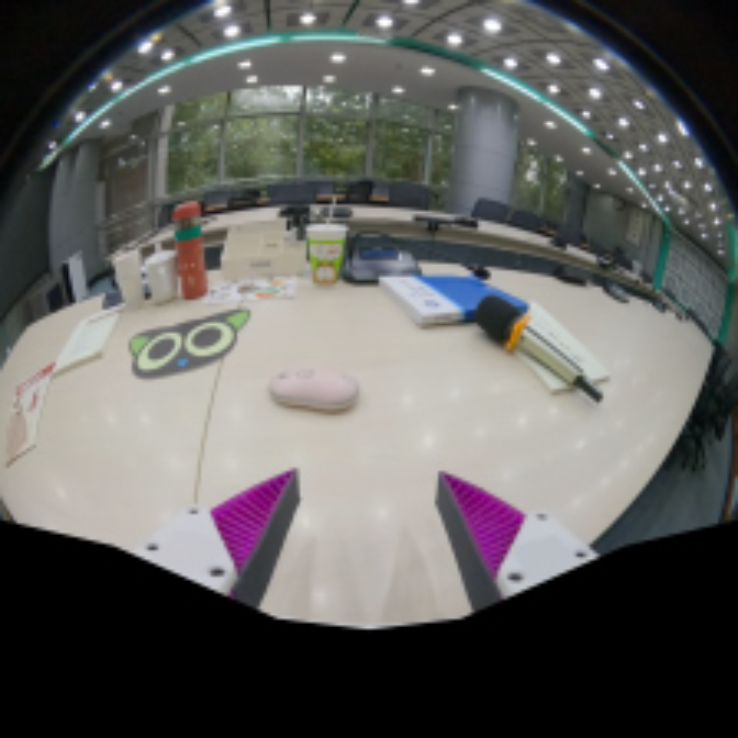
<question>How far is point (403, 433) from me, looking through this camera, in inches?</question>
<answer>12.0 in.</answer>
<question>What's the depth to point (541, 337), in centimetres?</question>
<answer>41.4 cm.</answer>
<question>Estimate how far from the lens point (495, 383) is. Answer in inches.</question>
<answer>15.3 in.</answer>
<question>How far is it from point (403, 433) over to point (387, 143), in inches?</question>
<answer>226.2 in.</answer>
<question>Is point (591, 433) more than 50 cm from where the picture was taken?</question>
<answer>No.</answer>
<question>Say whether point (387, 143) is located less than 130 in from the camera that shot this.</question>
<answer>No.</answer>
